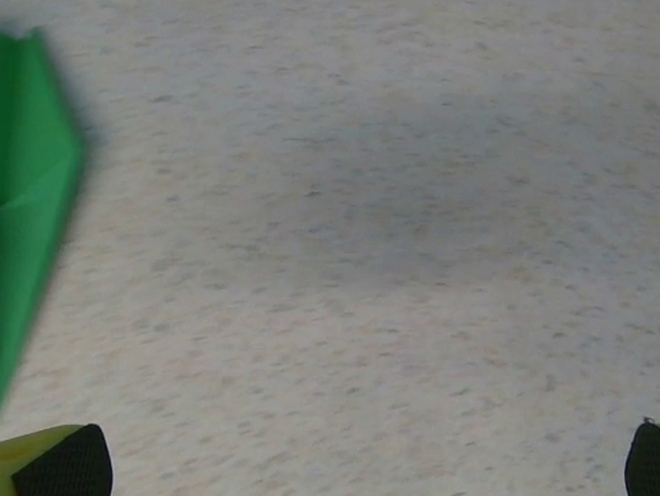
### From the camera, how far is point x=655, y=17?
12.3 inches

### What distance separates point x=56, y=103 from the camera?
11.4 inches

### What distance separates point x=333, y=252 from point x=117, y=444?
5.4 inches

